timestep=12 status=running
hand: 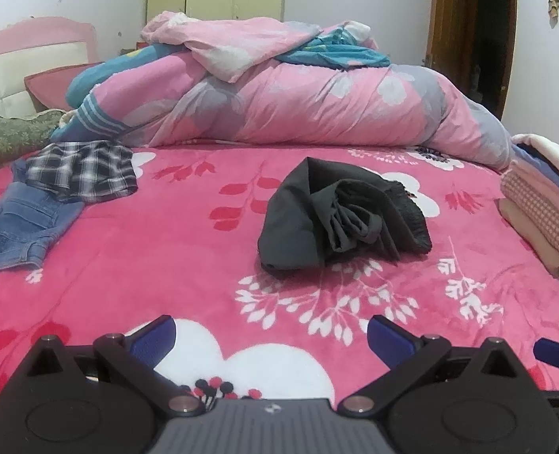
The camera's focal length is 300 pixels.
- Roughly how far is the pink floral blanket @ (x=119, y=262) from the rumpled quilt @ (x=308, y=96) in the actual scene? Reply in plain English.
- My estimate is 22.0 inches.
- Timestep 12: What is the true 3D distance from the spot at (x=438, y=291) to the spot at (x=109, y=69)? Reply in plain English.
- About 35.8 inches, straight-line.
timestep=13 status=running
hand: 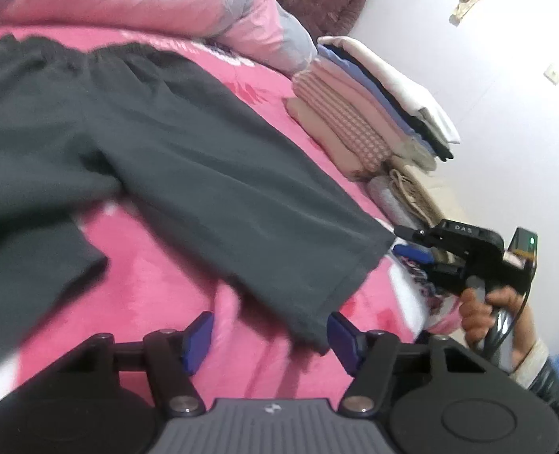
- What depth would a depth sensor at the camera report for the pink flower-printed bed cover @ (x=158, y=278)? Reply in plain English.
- I'd say 6.7 inches.
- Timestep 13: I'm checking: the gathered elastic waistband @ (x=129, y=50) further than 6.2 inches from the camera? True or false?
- True
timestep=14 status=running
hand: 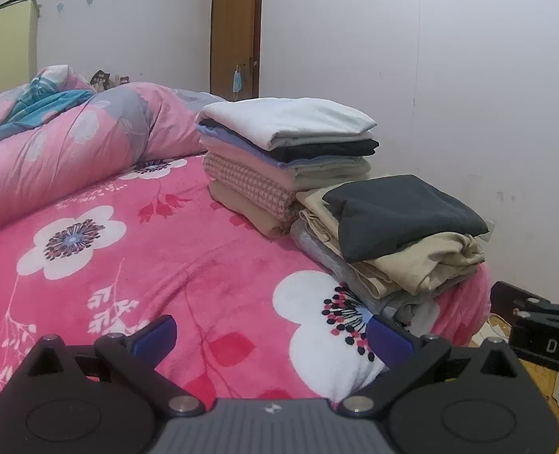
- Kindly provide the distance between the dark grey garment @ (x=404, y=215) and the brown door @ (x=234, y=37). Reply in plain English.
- ~87.7 inches
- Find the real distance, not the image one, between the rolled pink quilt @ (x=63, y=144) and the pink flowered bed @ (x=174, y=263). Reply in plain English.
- Best guess: 20.2 inches.
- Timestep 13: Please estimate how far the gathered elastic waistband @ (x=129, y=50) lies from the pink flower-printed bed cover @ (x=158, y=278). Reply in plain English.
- Around 15.4 inches, point to point.
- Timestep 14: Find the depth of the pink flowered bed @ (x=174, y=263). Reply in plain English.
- Approximately 16.9 inches.
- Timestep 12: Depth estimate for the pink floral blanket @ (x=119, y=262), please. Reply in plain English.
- Depth: 12.7 inches.
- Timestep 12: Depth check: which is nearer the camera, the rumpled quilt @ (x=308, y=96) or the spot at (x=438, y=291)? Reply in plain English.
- The spot at (x=438, y=291).
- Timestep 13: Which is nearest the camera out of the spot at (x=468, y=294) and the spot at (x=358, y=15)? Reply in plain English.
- Pretty sure it's the spot at (x=468, y=294).
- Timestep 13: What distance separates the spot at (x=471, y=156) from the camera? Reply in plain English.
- I'd estimate 45.1 inches.
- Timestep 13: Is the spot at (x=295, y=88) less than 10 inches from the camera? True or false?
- False
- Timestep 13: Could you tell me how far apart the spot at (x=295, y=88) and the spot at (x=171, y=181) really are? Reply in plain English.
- Looks like 20.5 inches.
